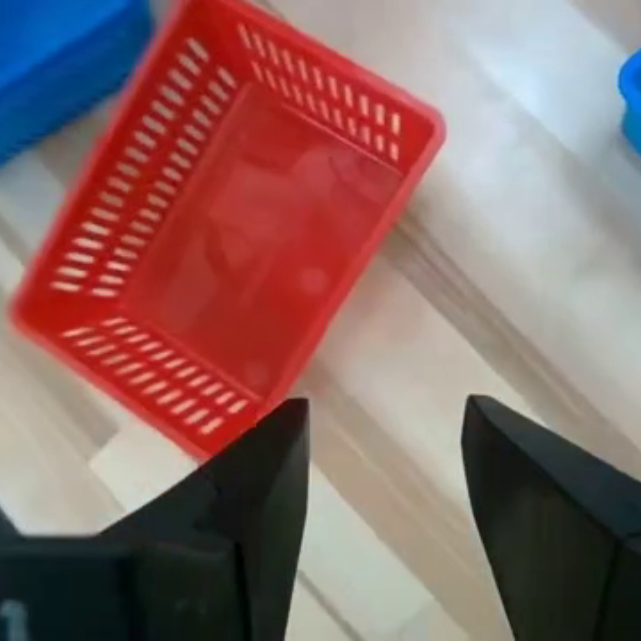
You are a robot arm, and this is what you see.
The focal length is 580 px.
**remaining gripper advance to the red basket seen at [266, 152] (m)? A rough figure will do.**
Moving straight along its axis, the tool tip reaches the level of the red basket seen at [266, 152] after 0.18 m.

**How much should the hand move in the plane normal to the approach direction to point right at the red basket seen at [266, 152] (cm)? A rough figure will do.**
The sideways and vertical offset from the gripper's axis to the red basket seen at [266, 152] is 4 cm left and 4 cm up.

